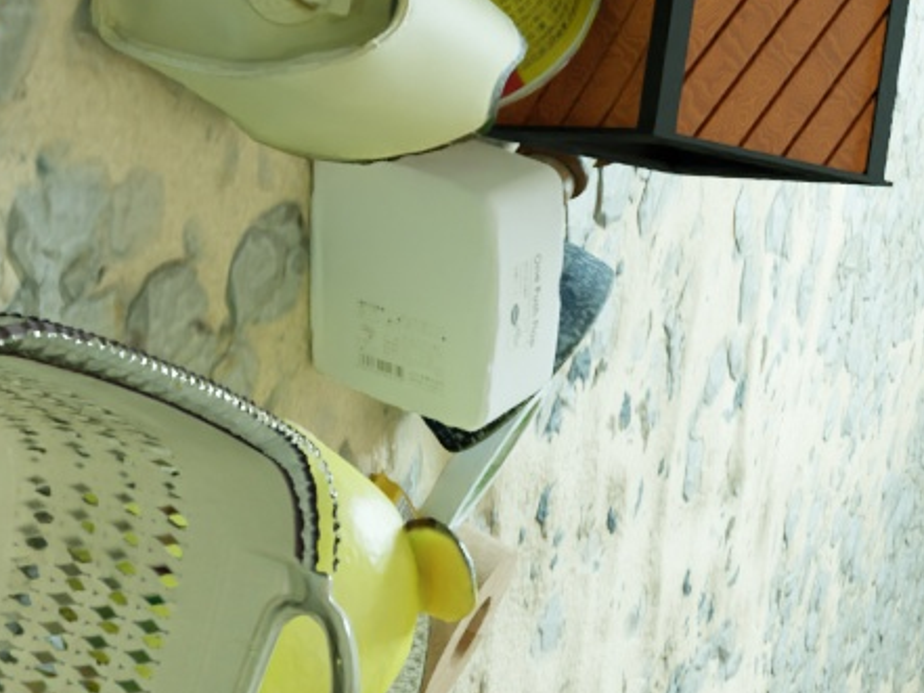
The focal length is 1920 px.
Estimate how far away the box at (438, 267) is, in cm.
81.0
